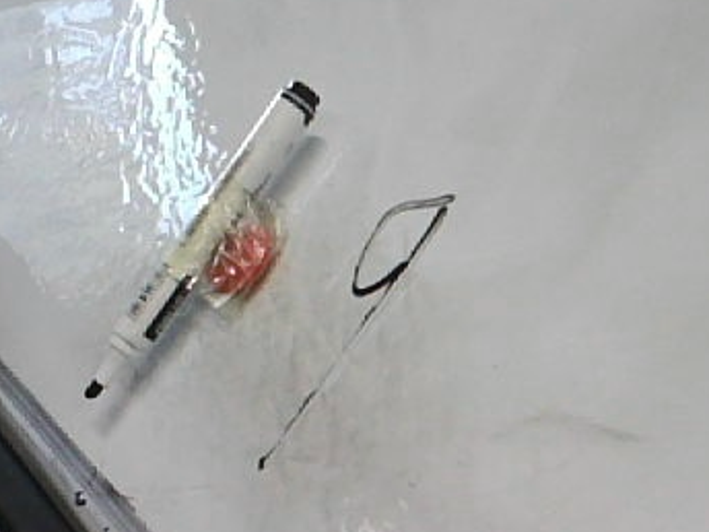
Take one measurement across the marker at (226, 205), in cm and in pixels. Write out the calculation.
True span ~ 13.9 cm
Endpoints: (95, 396), (308, 89)
Apparent span = sqrt((308 - 95)**2 + (396 - 89)**2) = 374 px
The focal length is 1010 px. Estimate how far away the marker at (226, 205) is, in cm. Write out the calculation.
Depth = focal length * true span / apparent span = 1010 * 13.9 / 374 = 37.5 cm
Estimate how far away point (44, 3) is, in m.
0.579
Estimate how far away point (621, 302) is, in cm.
27.6
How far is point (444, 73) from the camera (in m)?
0.355
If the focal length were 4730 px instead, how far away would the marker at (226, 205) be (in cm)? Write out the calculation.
Depth = focal length * true span / apparent span = 4730 * 13.9 / 374 = 175.8 cm
